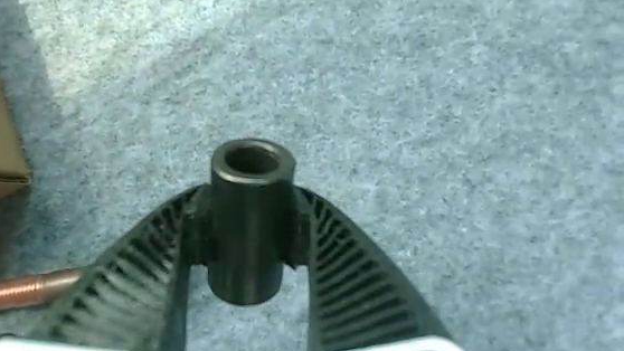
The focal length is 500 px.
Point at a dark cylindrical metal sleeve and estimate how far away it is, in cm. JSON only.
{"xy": [252, 201], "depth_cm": 11.1}
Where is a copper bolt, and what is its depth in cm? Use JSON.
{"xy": [31, 291], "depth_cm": 16.6}
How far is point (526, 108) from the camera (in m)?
0.168
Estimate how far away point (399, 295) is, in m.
0.091
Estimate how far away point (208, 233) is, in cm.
11.9
